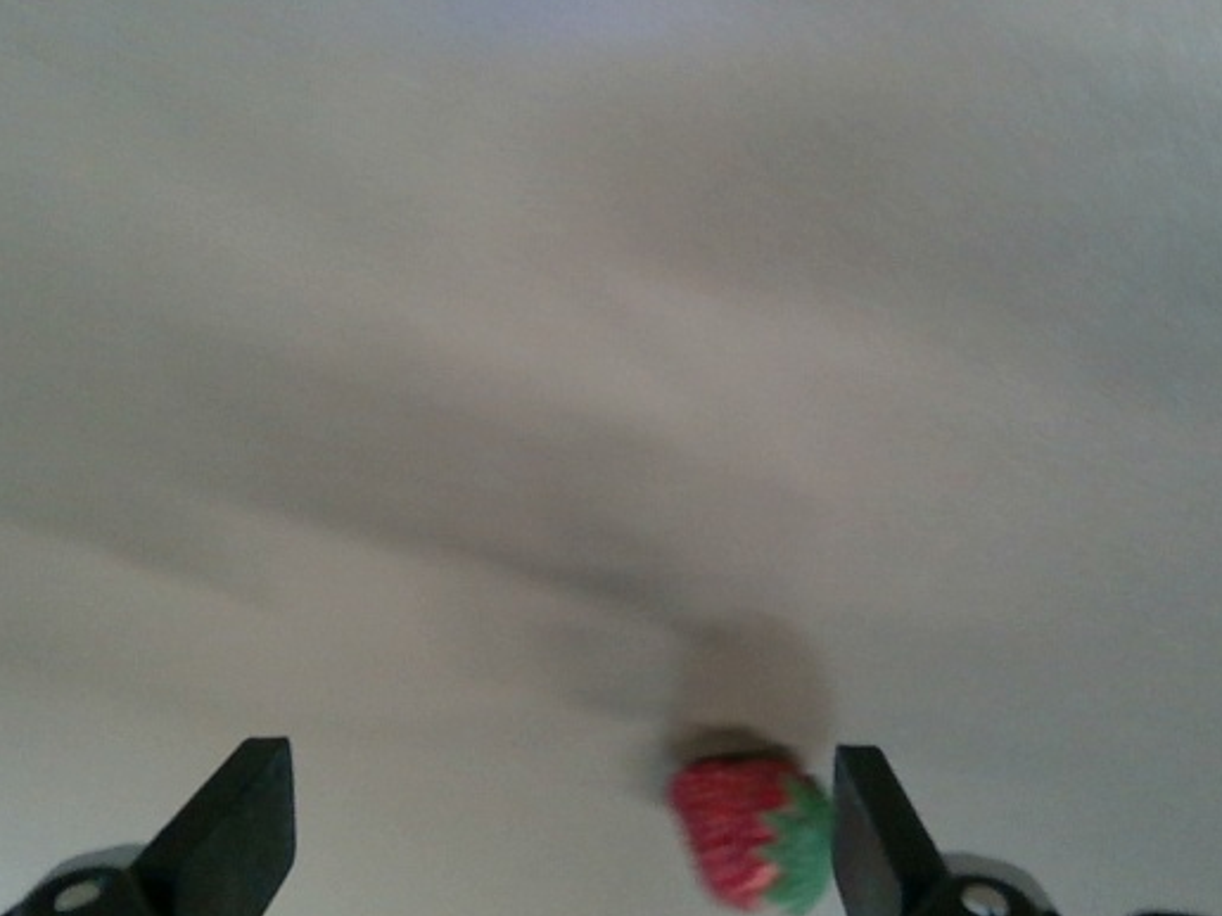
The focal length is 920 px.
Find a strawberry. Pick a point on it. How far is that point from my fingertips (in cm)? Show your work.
Where the fingertips would meet: at (572, 760), depth ≈ 16.4 cm
Strawberry: at (755, 815), depth ≈ 19.5 cm
Forward = object depth − fingertip depth = 19.5 − 16.4 = 3.1 cm
Right of the fingertips ≈ 3.7 cm
Down from the fingertips ≈ 2.3 cm
Total distance = √(forward² + right² + down²) = √(3.1² + 3.7² + 2.3²) = 5.3 cm
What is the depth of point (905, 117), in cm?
14.3
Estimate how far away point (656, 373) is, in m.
0.169
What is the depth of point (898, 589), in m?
0.186
